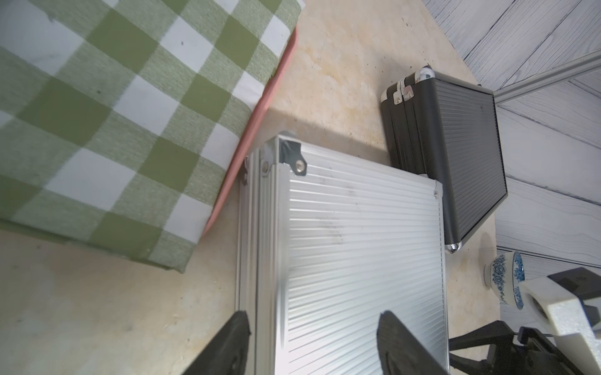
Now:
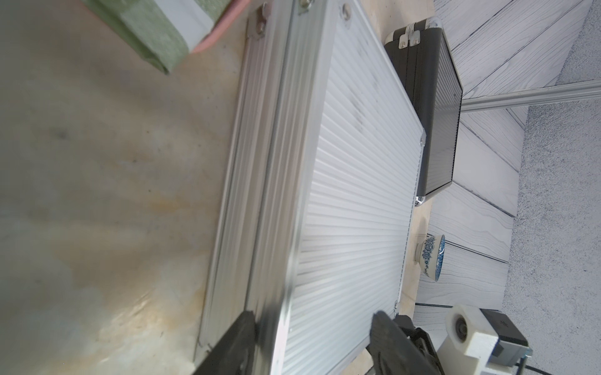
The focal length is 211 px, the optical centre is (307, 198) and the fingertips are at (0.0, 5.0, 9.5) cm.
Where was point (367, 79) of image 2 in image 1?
[337, 195]
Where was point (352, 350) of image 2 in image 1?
out of view
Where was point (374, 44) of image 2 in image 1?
[339, 162]
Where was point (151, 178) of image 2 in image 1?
[188, 330]
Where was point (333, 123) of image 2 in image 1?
[304, 258]
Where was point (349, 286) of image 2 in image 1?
out of view
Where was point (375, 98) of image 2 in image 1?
[354, 203]
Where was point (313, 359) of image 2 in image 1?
out of view
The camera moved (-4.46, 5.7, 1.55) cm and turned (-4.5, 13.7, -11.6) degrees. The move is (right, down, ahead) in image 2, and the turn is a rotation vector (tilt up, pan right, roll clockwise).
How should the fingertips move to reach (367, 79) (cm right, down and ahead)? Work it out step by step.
In image 1: (337, 195)
Lens distortion: small
Without the rotation = (337, 195) rotated by (4.5, -13.7, 11.6) degrees = (288, 179)
Disparity in y = 179 - 79 = 100 px
Pixels from centre = 179 - 198 = -19 px
Depth = (focal length × move down - pixels from centre × move ahead) / disparity = (211 × 5.7 - (-19) × 1.55) / 100 = (1202.7 - (-29.45)) / 100 = 1232.15 / 100 = 12.3 cm
Right of the camera ≈ 3.5 cm
Down from the camera ≈ -6.5 cm
Offset = (right, down, depth) - fingertips = (3.5, -6.5, 12.3) - (0.0, 5.0, 9.5) = (3.5, -11.5, 2.8) cm
Between the fingers? no
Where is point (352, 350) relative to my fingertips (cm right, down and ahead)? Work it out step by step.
In image 1: out of view, so can't triangulate
Depth ≈ 15.7 cm
Right of the camera ≈ 3.3 cm
Down from the camera ≈ 10.6 cm
Offset = (right, down, depth) - fingertips = (3.3, 10.6, 15.7) - (0.0, 5.0, 9.5) = (3.3, 5.6, 6.2) cm
Between the fingers? no
